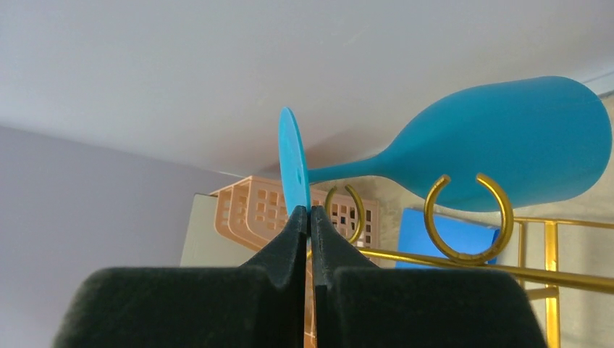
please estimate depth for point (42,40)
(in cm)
Around 34.8 cm.
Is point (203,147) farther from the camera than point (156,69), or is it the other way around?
Point (203,147).
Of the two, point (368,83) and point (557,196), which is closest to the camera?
Point (557,196).
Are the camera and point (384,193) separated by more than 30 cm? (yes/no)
Yes.
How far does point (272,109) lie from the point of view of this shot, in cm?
Around 48.8 cm.
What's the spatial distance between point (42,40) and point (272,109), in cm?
Around 28.2 cm.
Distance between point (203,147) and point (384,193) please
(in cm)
Around 39.4 cm.
